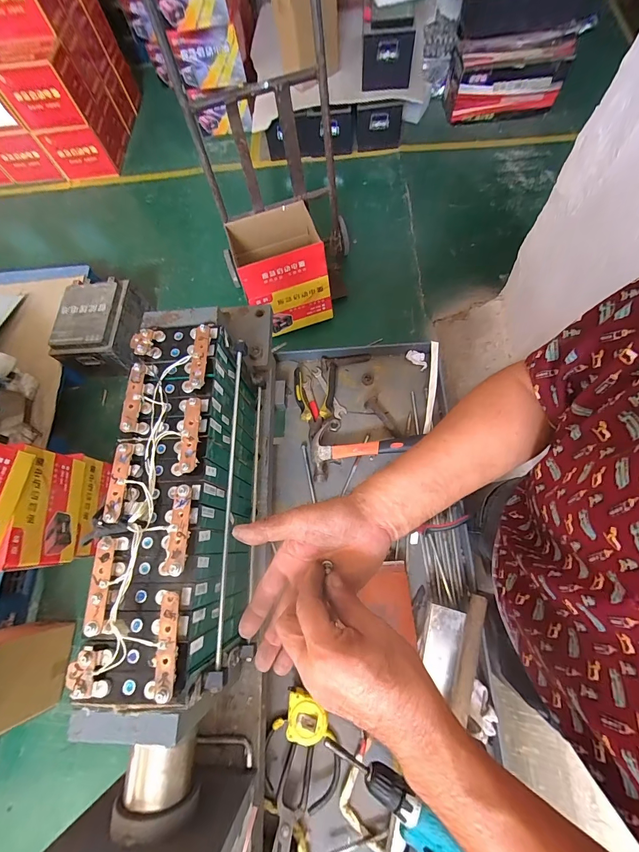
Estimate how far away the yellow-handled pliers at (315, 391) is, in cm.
79.6
